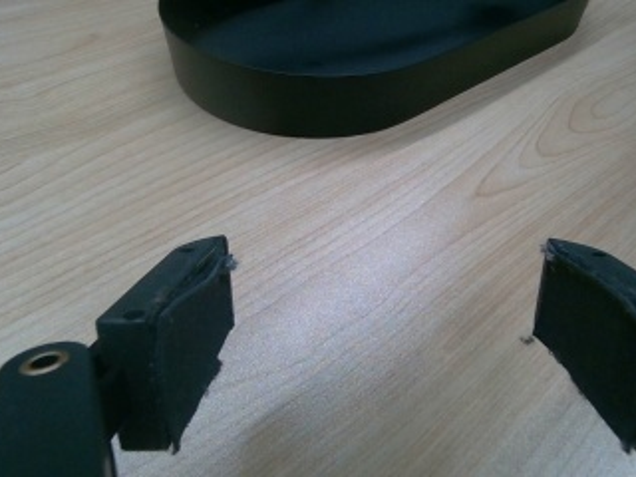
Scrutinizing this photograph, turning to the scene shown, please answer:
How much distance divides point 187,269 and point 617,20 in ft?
1.16

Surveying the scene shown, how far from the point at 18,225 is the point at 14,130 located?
0.207ft

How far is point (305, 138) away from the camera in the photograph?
20.0 cm

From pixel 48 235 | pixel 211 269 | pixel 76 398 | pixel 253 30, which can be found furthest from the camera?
pixel 253 30

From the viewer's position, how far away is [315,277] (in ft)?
0.50

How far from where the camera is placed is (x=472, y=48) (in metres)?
0.21

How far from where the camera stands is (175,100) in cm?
21.9

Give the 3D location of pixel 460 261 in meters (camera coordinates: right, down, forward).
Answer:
(0.052, 0.008, 0.156)

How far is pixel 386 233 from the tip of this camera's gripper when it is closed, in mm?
53

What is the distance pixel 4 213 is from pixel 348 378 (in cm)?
14.3

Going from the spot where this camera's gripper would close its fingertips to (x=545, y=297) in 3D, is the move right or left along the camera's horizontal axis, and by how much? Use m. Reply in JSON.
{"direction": "right", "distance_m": 0.033}

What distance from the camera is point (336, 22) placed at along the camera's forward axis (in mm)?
275

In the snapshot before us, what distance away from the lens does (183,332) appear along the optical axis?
0.08 metres

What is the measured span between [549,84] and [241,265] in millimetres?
201

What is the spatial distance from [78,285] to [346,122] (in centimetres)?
12.4

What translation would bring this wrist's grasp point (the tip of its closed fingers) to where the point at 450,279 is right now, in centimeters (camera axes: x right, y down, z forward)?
(3.1, 0.7, 3.8)

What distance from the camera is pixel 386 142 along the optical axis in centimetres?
20.0

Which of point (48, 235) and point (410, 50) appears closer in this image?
point (48, 235)

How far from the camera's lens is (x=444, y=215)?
170mm

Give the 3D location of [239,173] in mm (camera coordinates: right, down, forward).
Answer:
(-33, -27, 185)

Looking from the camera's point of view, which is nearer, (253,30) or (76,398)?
(76,398)

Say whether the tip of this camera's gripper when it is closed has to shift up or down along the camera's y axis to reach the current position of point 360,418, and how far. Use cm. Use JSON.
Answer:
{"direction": "down", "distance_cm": 4.3}

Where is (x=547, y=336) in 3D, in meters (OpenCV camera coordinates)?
(0.050, 0.021, 0.090)

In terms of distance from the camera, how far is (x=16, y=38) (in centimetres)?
25.7

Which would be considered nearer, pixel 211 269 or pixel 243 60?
pixel 211 269

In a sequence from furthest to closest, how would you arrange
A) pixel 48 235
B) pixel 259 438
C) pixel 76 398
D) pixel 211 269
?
pixel 48 235 → pixel 259 438 → pixel 211 269 → pixel 76 398

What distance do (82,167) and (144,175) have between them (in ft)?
0.09
